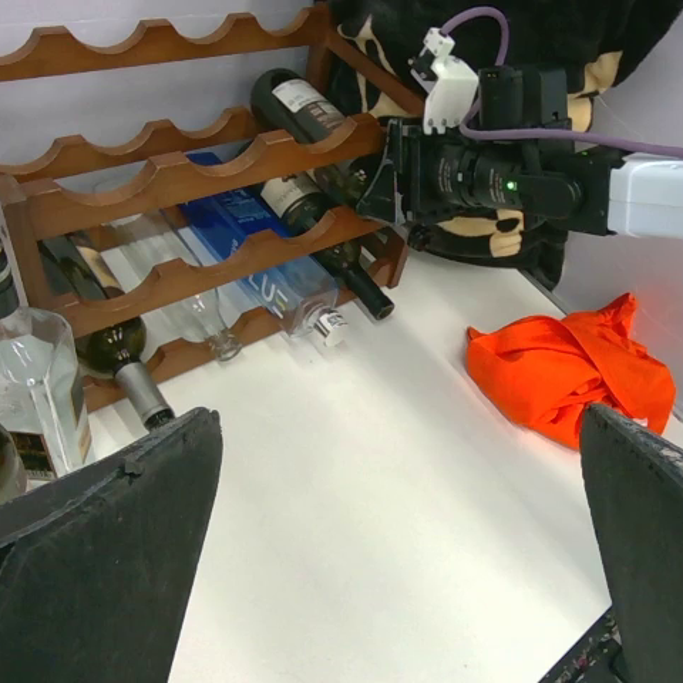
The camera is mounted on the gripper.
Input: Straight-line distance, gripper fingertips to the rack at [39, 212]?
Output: 14.8 inches
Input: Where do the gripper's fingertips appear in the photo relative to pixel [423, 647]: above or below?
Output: above
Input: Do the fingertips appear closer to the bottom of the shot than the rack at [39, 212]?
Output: yes
